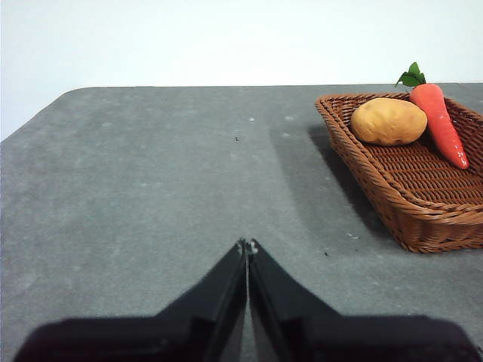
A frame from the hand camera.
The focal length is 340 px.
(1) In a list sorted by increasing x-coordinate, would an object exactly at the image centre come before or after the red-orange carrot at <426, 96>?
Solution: before
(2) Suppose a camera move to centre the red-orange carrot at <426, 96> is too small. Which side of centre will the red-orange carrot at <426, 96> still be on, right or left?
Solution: right
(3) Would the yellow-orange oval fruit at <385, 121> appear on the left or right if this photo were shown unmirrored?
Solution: right
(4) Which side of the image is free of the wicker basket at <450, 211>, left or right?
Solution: left
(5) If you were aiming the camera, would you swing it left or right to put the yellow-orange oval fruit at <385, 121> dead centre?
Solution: right
